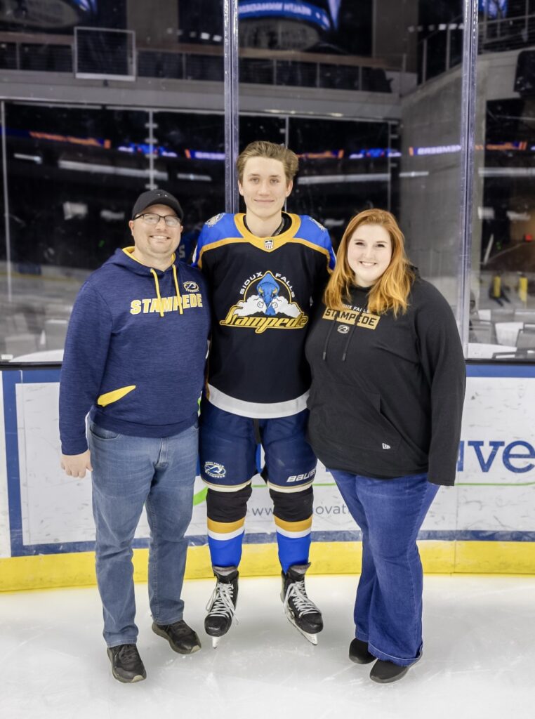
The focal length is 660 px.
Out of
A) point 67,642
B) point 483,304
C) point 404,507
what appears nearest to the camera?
point 404,507

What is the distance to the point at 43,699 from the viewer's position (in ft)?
5.30

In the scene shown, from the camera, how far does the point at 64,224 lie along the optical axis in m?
11.5

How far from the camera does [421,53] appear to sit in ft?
31.8

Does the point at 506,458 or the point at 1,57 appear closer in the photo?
the point at 506,458

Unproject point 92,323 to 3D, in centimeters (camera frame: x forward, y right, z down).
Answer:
(151, -40, -8)

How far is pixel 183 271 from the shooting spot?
1649 millimetres

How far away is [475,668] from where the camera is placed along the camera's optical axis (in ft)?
5.77

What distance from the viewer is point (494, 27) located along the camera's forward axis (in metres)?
7.94

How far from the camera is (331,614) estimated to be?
6.68 ft

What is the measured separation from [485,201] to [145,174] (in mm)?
5526

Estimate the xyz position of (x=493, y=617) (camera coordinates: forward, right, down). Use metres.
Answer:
(2.03, 0.70, 0.80)

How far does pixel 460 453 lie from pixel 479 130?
26.6ft

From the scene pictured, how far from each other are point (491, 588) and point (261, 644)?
33.2 inches

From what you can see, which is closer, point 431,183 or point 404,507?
point 404,507

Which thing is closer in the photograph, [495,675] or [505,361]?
[495,675]

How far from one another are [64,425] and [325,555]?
113cm

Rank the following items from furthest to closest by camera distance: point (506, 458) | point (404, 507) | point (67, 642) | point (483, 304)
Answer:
point (483, 304) > point (506, 458) > point (67, 642) > point (404, 507)

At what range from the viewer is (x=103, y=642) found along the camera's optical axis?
6.20ft

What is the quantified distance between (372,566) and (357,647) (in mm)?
245

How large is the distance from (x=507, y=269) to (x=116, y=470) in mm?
8641

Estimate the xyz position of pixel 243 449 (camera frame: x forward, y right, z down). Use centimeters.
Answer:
(179, -6, 25)

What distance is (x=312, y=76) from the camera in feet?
31.6
